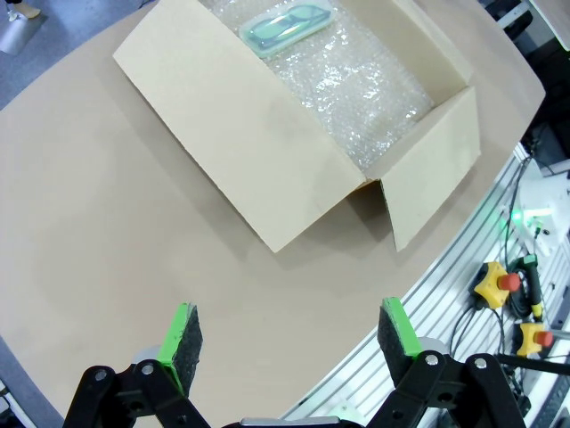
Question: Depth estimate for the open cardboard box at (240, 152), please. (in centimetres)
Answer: 34.3 cm

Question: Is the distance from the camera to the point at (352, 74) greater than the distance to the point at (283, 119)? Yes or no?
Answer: Yes

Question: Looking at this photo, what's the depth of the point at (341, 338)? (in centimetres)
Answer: 40.0 cm

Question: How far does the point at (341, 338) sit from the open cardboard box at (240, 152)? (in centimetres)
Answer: 26.5 cm

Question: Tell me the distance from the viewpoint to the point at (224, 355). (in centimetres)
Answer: 36.5 cm

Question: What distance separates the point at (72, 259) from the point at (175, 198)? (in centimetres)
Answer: 15.5 cm

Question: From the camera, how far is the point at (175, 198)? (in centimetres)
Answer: 37.8 cm

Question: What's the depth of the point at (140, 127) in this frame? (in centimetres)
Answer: 37.8 cm

